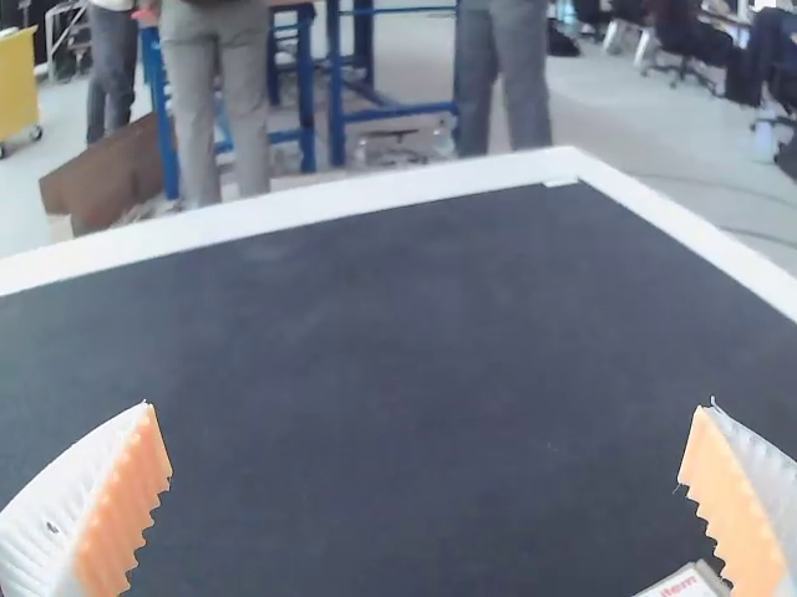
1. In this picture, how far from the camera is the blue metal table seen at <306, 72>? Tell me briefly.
301.3 centimetres, roughly.
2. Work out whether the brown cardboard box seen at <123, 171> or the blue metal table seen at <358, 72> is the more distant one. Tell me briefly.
The blue metal table, I'd say.
